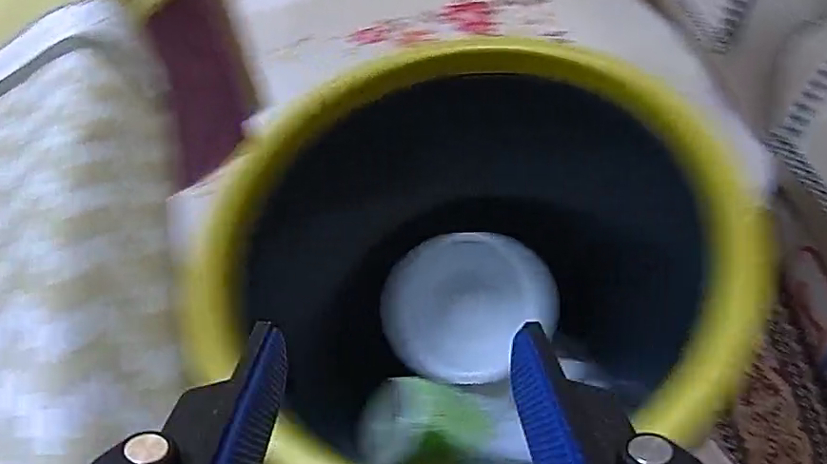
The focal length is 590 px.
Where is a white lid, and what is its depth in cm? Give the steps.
Pixel: (457, 303)
Edge pixels: (404, 361), (529, 250)
Size in pixels = √((529 - 404)² + (361 - 250)²) = 167 px
Physical size ≈ 10.2 cm
Depth = focal length × physical size / size in pixels = 590 × 10.2 / 167 = 36.0 cm
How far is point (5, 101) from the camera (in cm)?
29.5
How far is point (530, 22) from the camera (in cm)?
110.5
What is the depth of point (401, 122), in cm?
31.2
